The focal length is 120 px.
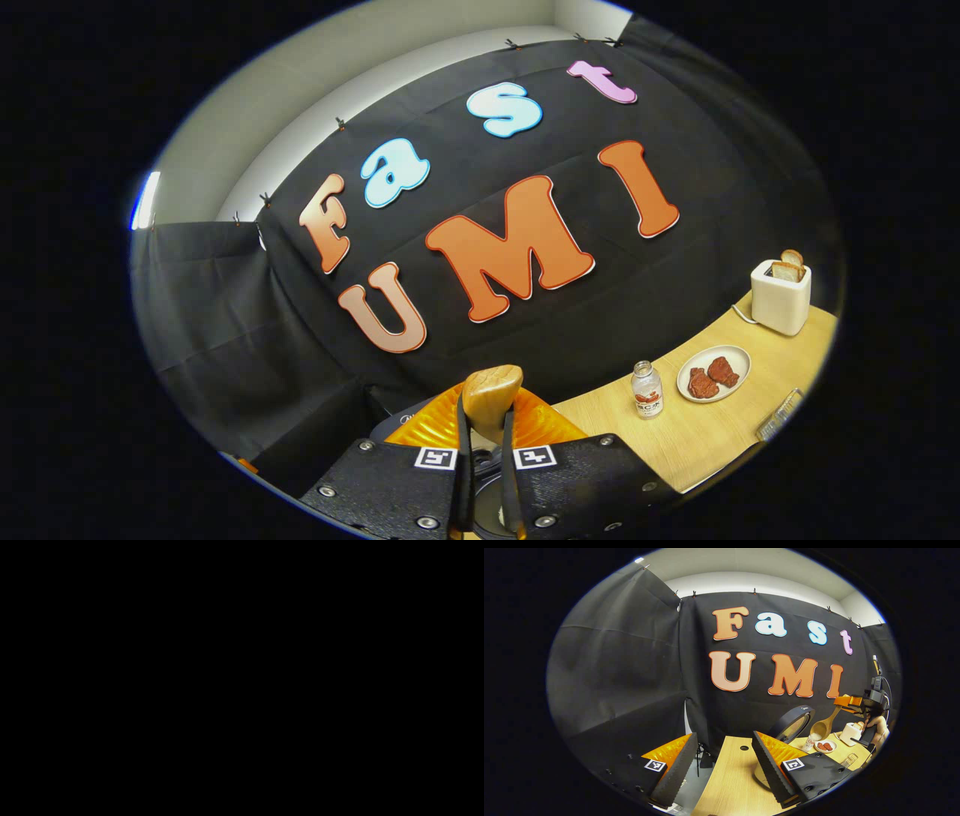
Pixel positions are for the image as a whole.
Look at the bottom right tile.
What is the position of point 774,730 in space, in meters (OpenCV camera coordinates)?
(0.162, 0.168, 0.319)

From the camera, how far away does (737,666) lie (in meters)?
0.803

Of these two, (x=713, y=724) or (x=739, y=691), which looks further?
(x=713, y=724)

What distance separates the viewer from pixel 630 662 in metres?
0.408

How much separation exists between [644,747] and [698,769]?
3.009 feet

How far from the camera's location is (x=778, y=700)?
76.2 centimetres

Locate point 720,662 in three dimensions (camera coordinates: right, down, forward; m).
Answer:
(-0.009, -0.167, 0.830)

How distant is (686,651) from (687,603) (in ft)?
1.797

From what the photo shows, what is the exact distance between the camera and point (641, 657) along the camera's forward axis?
1.580 ft

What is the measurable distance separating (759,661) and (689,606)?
806 mm

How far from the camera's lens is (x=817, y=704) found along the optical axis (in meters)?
0.689

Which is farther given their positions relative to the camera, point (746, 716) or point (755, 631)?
point (746, 716)

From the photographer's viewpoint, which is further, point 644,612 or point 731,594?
point 731,594

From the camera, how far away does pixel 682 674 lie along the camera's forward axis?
2.947 ft

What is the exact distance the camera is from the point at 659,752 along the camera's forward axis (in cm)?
8.6

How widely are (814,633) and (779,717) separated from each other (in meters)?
0.800

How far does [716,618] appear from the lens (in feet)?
2.574
